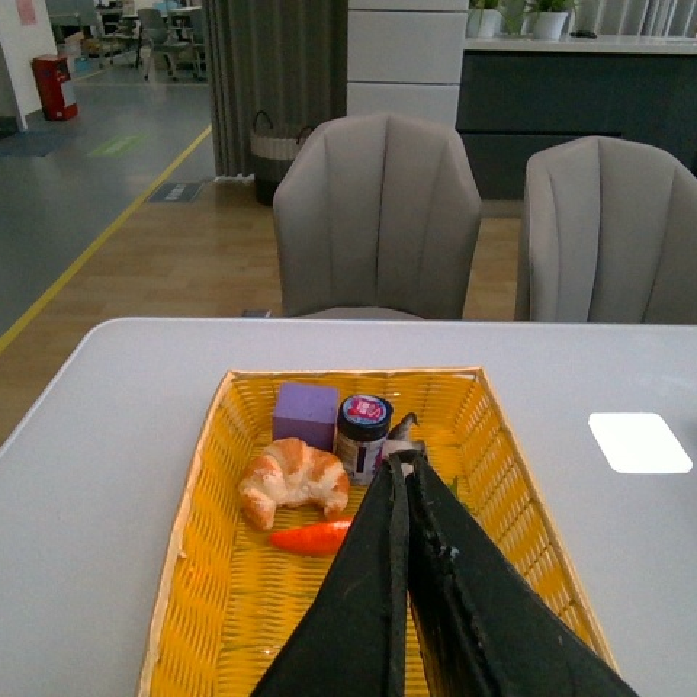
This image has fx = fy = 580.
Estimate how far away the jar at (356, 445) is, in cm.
53.8
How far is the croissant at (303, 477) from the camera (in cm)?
49.8
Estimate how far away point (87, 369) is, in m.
0.746
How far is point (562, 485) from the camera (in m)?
0.567
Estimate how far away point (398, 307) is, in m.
1.392
